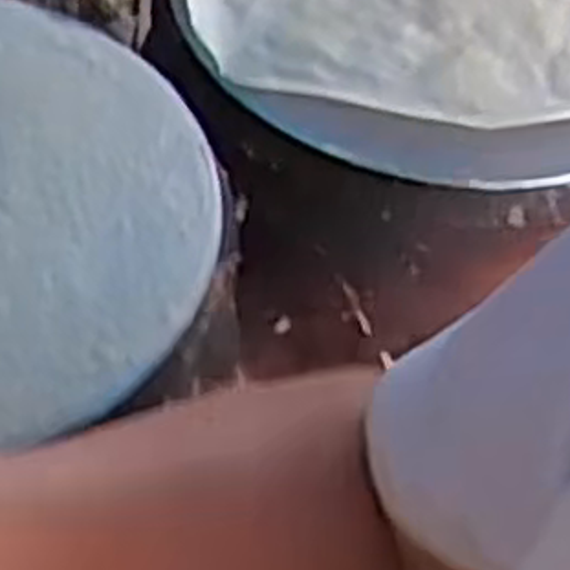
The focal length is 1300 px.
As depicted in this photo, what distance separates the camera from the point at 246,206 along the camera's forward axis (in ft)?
2.909

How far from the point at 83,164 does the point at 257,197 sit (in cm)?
16.4

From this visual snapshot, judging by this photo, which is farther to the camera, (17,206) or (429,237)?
(429,237)

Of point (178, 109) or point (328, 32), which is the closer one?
point (178, 109)

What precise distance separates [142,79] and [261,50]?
4.53 inches

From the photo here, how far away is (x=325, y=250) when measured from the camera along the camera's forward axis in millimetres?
883

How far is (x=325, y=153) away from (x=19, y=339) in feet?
0.864

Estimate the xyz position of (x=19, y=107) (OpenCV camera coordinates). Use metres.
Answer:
(-0.158, -0.106, 0.764)

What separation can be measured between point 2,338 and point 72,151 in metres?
0.138

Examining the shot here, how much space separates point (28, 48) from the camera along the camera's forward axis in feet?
2.634

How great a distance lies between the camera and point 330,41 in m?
0.891

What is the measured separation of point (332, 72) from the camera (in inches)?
34.37

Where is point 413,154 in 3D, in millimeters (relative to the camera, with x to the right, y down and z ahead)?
(80, -82, 826)

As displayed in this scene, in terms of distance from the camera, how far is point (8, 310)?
0.665 metres

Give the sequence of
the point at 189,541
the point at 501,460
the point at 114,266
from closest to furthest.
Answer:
the point at 501,460
the point at 189,541
the point at 114,266

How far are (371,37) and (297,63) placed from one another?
0.192ft

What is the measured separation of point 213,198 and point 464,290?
0.252m

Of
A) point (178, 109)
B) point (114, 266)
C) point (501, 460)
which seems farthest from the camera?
point (178, 109)

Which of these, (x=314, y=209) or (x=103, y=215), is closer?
(x=103, y=215)

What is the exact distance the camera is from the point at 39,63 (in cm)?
79.4

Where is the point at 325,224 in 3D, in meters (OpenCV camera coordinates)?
(0.026, -0.040, 0.855)

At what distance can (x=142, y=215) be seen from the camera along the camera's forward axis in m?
0.714

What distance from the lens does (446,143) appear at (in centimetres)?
83.1
